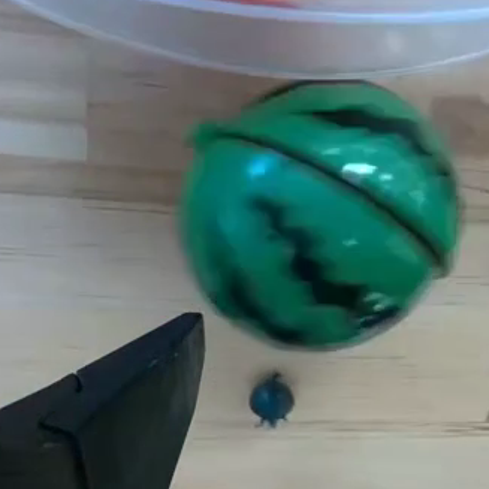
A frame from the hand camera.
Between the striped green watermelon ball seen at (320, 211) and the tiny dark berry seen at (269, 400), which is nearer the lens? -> The striped green watermelon ball.
